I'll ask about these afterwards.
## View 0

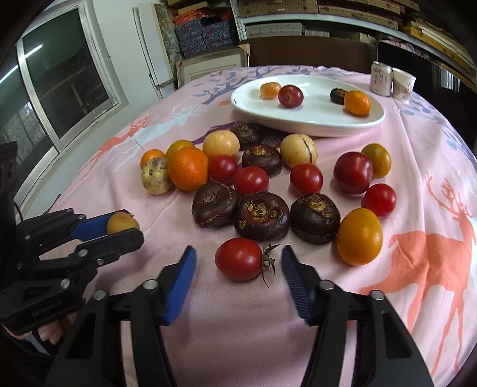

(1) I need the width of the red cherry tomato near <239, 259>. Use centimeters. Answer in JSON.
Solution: {"estimate_cm": 3.0}
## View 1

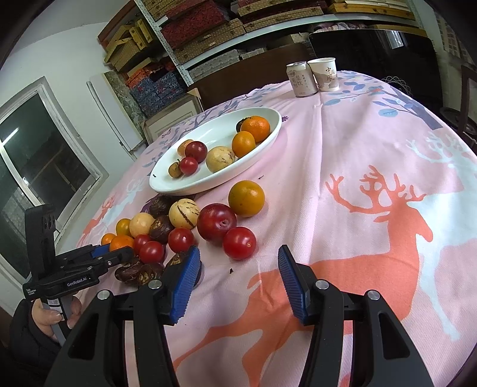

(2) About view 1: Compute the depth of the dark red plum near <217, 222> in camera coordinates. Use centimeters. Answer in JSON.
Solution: {"estimate_cm": 16.8}
